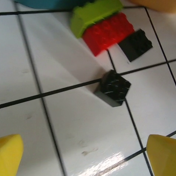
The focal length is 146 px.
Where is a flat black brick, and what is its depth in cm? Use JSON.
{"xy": [135, 45], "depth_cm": 18.7}
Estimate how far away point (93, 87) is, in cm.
17.7
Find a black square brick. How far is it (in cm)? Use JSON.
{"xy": [113, 88], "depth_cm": 16.2}
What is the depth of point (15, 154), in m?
0.085
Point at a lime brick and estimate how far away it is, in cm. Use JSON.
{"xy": [95, 16], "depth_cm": 16.2}
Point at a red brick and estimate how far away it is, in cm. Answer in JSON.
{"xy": [108, 33], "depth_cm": 17.6}
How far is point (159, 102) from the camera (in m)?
0.205
